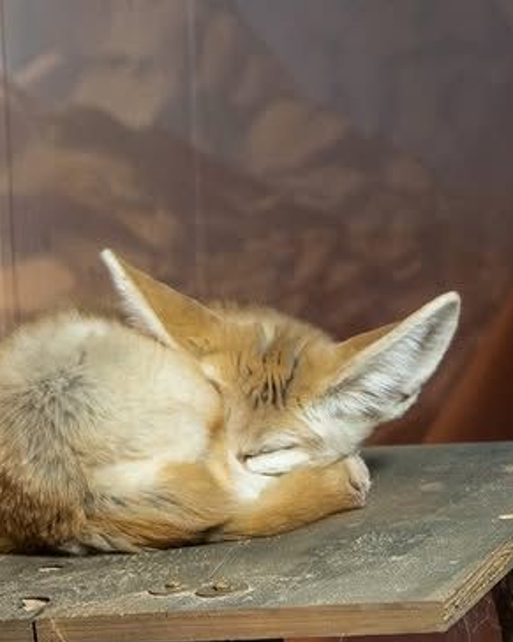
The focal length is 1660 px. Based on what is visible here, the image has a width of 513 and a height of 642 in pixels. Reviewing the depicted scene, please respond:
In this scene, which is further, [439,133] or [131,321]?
[439,133]

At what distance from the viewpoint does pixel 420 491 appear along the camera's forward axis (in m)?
2.30

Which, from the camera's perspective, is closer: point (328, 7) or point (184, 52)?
point (184, 52)

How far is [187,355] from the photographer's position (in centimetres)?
217

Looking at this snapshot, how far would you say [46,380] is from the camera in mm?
2060

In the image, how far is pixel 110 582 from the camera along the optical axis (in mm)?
1824

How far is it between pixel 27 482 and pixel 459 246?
2.35 m

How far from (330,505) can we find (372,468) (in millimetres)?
450

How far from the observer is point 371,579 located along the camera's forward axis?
1.73 m

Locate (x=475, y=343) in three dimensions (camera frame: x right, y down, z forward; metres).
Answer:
(0.56, 0.06, 4.31)

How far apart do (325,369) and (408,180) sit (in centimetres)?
180

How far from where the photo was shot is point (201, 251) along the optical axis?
2.93 m

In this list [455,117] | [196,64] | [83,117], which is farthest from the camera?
[455,117]

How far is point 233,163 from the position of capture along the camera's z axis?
3086mm

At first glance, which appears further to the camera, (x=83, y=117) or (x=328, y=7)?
(x=328, y=7)

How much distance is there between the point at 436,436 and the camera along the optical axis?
4.00 meters

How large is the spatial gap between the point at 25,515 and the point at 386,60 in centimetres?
209

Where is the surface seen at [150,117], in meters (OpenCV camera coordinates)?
(-0.18, -0.34, 2.76)

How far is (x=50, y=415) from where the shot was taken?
2019 millimetres

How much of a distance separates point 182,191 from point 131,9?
0.33m

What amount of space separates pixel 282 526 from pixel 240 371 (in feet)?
0.78

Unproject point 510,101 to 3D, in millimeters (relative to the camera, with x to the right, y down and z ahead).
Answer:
(679, -588, 4579)

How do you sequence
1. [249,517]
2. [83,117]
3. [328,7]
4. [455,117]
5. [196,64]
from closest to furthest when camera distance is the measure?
1. [249,517]
2. [83,117]
3. [196,64]
4. [328,7]
5. [455,117]
